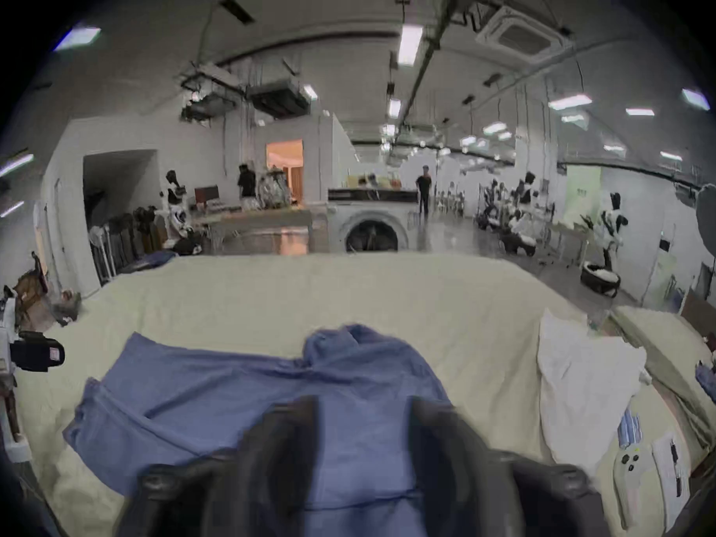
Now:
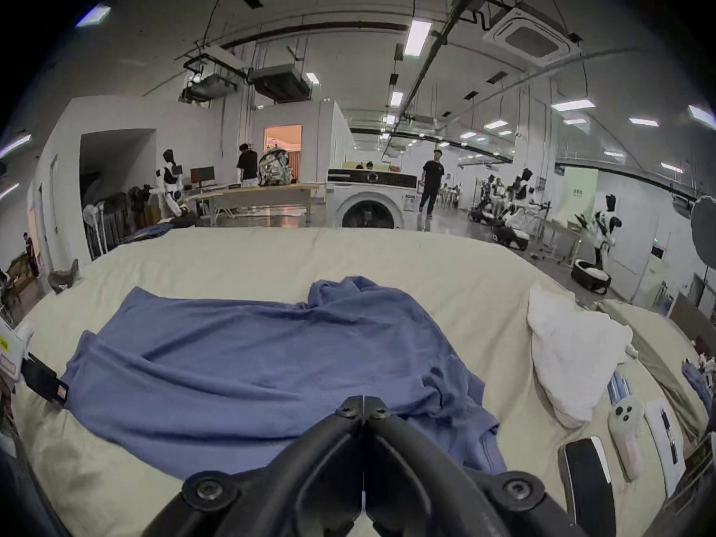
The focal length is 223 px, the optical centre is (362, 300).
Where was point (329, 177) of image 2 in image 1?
[329, 197]
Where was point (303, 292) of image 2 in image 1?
[299, 342]
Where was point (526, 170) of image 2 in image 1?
[529, 173]
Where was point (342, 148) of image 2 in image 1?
[344, 162]
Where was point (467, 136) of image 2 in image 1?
[467, 142]
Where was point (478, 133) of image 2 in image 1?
[478, 137]
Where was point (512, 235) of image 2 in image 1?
[519, 241]
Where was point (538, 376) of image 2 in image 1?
[544, 435]
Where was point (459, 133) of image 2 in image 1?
[459, 139]
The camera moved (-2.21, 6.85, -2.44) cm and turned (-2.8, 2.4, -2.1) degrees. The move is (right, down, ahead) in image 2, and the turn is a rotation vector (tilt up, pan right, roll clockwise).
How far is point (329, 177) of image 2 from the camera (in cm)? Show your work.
In image 1: (329, 197)
Lens distortion: too large to triangulate
Depth ≈ 129.0 cm
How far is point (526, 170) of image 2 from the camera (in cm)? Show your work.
In image 1: (529, 173)
Lens distortion: too large to triangulate
Depth ≈ 289.1 cm
